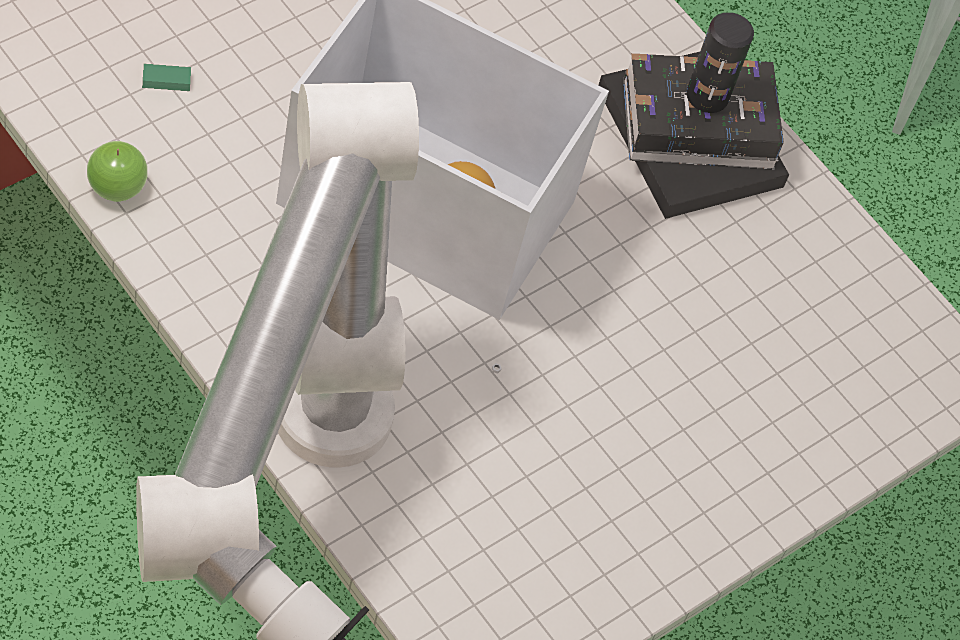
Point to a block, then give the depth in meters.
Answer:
[166,77], 2.938 meters

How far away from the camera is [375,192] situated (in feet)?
8.134

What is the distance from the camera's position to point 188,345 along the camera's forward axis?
9.054ft

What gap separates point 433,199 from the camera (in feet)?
8.935

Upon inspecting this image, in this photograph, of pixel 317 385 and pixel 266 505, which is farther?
pixel 266 505

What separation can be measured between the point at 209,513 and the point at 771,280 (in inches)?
34.82

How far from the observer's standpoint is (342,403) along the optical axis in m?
2.636

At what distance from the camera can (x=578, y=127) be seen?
2.826 m

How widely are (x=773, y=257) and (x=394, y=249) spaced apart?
0.467 meters

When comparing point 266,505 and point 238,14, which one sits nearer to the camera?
point 238,14

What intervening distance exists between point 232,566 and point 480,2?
3.348 ft

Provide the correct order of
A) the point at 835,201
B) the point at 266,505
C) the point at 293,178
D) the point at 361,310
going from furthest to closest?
the point at 266,505 > the point at 835,201 > the point at 293,178 > the point at 361,310

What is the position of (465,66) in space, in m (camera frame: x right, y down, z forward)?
(-0.017, -0.295, 2.841)

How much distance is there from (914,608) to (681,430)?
831mm

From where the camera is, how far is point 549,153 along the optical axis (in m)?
2.888

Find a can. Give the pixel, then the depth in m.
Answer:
(719, 62), 2.863 m

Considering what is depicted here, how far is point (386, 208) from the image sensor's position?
2.505 meters

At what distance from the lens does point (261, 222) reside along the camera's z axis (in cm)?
286.3

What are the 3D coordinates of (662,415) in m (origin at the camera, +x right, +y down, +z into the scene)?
(0.210, 0.110, 2.803)
